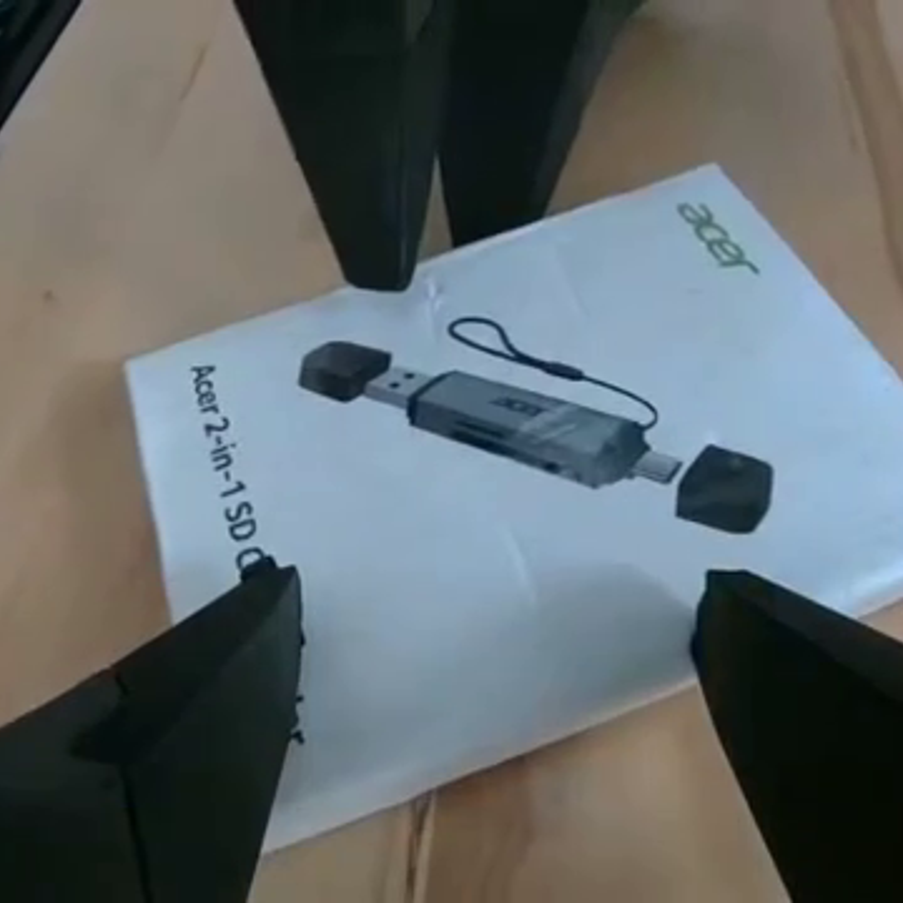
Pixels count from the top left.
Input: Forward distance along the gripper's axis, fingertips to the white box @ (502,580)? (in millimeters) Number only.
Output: 5
